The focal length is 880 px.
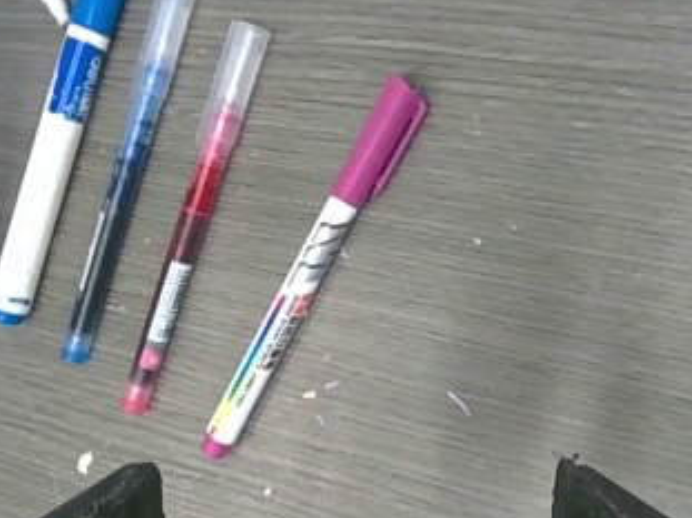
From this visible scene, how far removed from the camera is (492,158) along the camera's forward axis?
0.271 m

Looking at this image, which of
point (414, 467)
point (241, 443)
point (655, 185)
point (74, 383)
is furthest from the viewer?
point (74, 383)

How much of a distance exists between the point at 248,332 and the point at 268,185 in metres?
0.050

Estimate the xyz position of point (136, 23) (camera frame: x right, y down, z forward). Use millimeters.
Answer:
(-74, -83, 324)

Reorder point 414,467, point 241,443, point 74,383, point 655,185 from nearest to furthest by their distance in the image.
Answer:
1. point 655,185
2. point 414,467
3. point 241,443
4. point 74,383

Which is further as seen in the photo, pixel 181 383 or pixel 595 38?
pixel 181 383

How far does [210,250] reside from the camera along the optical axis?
31.0 cm

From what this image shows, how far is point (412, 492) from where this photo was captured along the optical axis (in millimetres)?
277

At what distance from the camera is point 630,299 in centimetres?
25.3

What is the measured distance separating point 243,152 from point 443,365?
0.330ft

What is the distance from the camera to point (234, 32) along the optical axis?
29.9 centimetres

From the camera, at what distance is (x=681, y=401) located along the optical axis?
0.806 ft

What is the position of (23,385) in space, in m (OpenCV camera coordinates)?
(-0.127, 0.050, 0.342)

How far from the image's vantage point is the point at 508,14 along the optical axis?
27.1 cm

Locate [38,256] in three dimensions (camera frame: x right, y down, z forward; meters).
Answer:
(-0.114, 0.000, 0.330)

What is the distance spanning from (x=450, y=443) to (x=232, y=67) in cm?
14.2

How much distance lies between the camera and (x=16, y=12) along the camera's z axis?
34.7cm

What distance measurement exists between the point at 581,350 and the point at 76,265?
0.189 metres

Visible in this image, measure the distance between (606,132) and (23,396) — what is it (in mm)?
238

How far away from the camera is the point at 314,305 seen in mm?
293

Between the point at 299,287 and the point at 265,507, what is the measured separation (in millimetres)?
79

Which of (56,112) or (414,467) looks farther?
(56,112)

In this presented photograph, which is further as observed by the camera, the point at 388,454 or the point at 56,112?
the point at 56,112
